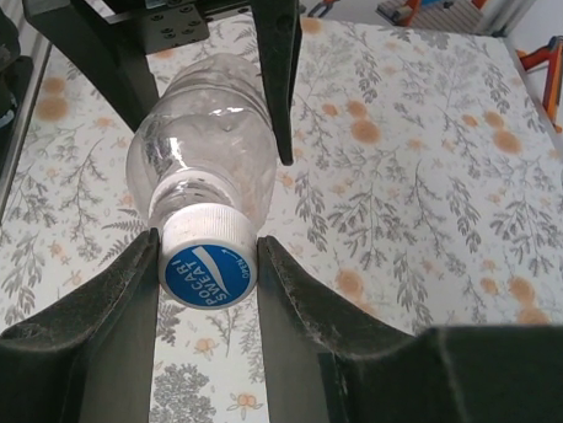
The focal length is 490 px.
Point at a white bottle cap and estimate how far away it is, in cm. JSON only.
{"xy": [208, 240], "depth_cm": 13.1}
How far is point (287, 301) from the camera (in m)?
0.092
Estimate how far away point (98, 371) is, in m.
0.070
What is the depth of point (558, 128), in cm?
71.1
